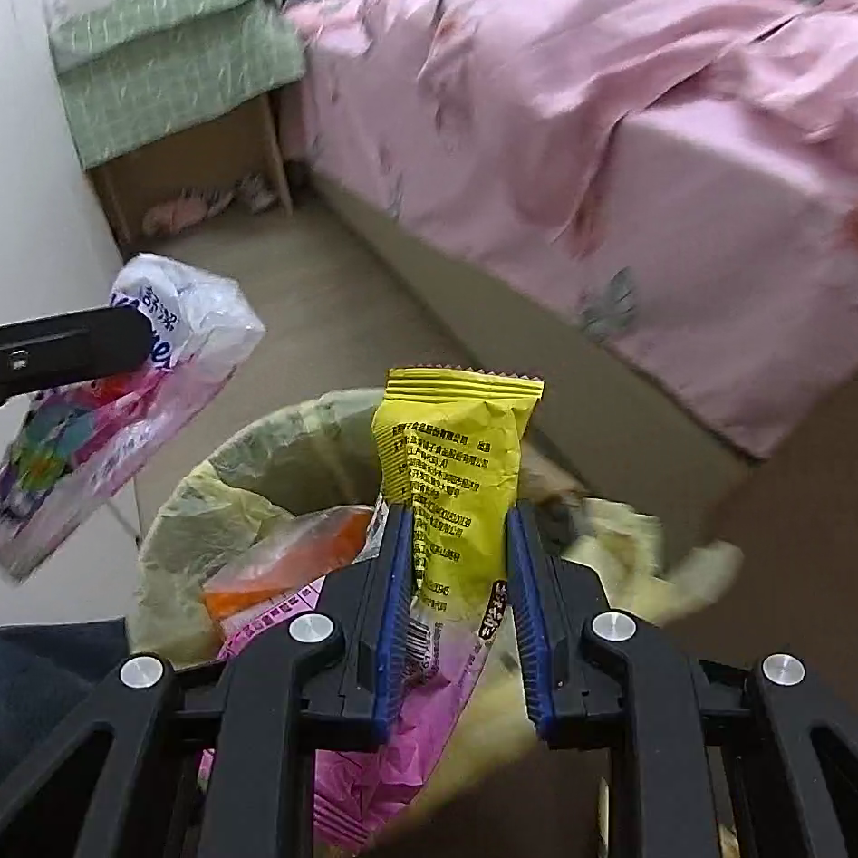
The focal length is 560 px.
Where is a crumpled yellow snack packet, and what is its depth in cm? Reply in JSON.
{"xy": [453, 463], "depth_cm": 12.4}
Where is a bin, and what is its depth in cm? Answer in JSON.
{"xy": [240, 490], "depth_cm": 27.9}
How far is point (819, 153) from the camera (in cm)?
32.3
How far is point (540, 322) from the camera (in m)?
0.731
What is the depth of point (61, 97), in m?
1.066
